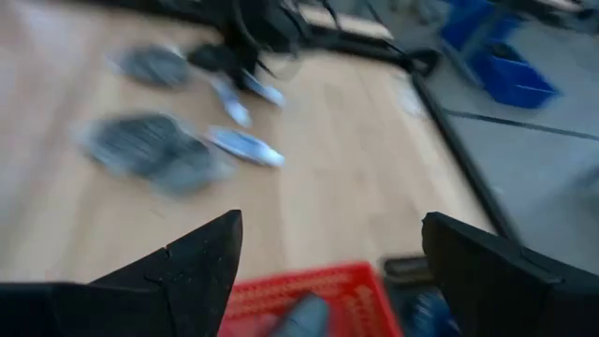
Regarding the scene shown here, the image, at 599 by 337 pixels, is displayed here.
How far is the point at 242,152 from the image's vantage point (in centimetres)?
36.2

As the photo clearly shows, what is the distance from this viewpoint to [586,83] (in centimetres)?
353.5

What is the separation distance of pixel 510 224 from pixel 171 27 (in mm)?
598

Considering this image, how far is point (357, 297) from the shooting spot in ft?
0.888

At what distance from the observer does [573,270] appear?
0.204 ft

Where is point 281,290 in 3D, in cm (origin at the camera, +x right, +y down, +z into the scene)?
(-1.6, 9.9, 24.6)

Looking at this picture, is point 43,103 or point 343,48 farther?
point 343,48

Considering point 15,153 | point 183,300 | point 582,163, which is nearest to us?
point 183,300

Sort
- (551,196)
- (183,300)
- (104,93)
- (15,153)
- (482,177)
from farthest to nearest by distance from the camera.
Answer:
1. (551,196)
2. (482,177)
3. (104,93)
4. (15,153)
5. (183,300)

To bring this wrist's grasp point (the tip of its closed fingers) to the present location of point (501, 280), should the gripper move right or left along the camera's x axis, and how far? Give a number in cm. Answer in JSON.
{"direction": "right", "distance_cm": 3.5}

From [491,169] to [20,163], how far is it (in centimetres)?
231.8

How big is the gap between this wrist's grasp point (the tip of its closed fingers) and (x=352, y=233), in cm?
25.0

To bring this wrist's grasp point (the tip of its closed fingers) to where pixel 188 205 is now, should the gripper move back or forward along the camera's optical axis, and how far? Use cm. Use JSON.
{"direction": "forward", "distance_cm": 20.4}

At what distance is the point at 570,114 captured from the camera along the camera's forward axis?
2.903 m

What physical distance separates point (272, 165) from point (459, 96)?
259.5 centimetres

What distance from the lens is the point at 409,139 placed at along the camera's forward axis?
1.608 feet

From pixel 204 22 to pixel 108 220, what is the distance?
0.389 metres

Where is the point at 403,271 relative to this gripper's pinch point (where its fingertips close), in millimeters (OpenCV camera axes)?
(89, 80, 182)

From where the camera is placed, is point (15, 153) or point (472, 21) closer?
point (15, 153)

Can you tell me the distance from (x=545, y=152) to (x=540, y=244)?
101.3 centimetres

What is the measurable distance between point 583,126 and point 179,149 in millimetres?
3769

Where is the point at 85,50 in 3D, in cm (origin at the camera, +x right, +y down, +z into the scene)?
(-29.7, -16.5, 41.2)

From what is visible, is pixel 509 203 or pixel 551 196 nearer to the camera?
pixel 509 203

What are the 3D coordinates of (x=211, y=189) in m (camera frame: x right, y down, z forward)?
(-0.099, 0.022, 0.332)

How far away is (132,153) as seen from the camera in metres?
0.311

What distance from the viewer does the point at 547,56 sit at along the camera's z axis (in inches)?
148.68

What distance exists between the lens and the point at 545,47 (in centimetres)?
399.5
